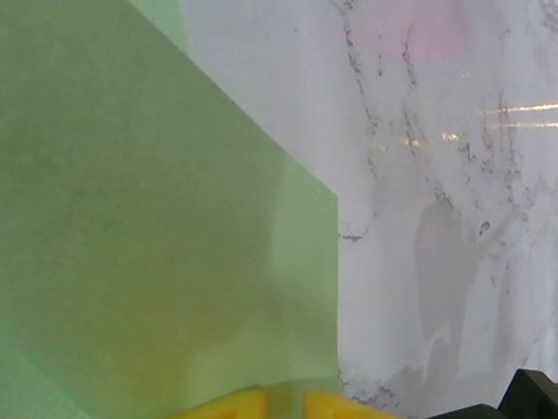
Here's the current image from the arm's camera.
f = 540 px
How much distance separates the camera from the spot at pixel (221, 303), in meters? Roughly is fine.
The spot at pixel (221, 303) sits about 0.09 m away.
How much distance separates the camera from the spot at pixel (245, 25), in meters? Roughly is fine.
The spot at pixel (245, 25) sits about 0.11 m away.
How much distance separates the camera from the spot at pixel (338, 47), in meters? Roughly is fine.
The spot at pixel (338, 47) sits about 0.14 m away.
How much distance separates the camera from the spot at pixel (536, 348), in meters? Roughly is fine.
The spot at pixel (536, 348) sits about 0.35 m away.
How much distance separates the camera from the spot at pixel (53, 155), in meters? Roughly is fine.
The spot at pixel (53, 155) sits about 0.08 m away.
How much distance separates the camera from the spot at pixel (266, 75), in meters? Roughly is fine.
The spot at pixel (266, 75) sits about 0.12 m away.
